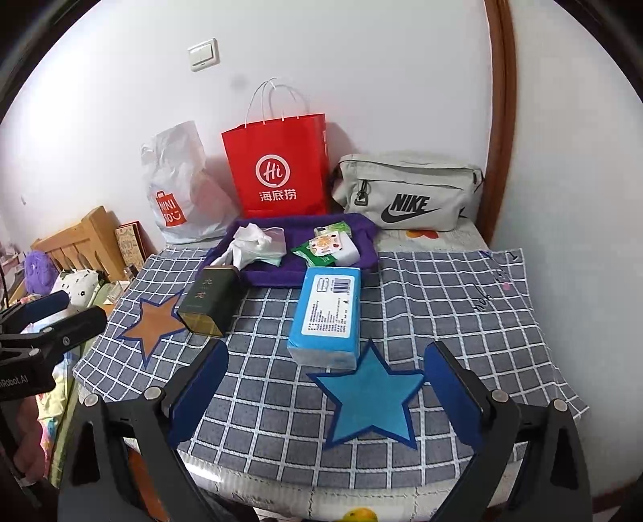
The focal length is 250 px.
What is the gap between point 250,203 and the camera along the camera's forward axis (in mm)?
603

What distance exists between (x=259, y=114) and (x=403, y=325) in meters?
0.610

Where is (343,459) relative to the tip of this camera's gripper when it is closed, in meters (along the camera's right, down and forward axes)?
(0.019, 0.184, 0.104)

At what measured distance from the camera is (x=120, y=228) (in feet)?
2.485

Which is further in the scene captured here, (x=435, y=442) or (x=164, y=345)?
(x=164, y=345)

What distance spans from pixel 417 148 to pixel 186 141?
583 mm

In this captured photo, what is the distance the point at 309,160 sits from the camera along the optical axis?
20.10 inches

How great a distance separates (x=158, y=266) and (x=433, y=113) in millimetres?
828

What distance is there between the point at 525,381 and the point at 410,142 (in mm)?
606

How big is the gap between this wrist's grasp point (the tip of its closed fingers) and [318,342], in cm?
18.3

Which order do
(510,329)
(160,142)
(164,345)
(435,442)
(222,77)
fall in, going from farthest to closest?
(222,77), (160,142), (164,345), (510,329), (435,442)

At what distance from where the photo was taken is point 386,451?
9.16 inches

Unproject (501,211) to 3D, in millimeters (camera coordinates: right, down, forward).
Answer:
(523, -187, 589)

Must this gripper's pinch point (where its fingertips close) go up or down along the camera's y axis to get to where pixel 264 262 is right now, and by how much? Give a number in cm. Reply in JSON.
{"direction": "up", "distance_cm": 6.0}

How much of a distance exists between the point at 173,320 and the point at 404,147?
2.258ft

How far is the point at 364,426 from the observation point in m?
0.263

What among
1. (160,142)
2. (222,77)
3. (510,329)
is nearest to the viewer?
(510,329)

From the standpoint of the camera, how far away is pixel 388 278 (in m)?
0.446

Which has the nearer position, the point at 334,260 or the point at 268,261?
the point at 334,260

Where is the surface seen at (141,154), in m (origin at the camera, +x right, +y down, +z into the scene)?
(-0.452, -0.289, 0.424)

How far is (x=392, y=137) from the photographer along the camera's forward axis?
1.855ft

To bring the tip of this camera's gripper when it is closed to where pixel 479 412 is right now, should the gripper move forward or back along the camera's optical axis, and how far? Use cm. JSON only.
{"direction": "back", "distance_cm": 7.0}

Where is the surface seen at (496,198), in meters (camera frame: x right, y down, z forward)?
(0.506, -0.223, 0.586)

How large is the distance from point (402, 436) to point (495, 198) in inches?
26.93

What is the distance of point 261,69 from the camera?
45.4 cm

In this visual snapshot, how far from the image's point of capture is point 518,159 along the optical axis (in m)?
0.455

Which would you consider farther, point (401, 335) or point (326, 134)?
point (326, 134)
